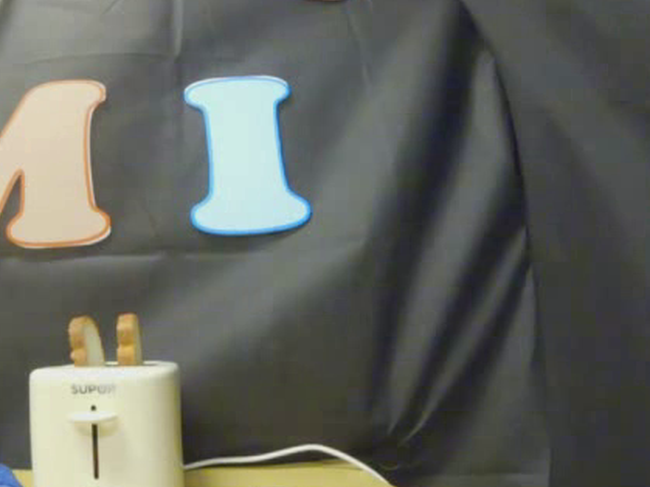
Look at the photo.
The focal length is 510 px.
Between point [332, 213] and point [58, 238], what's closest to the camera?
Going with point [58, 238].
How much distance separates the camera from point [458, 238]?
789 mm, roughly.
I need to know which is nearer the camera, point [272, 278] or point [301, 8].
Going with point [272, 278].
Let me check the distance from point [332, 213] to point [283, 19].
Somewhere around 465 mm.
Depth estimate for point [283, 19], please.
Close to 900 mm.
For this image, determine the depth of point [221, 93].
It's roughly 822 mm from the lens.
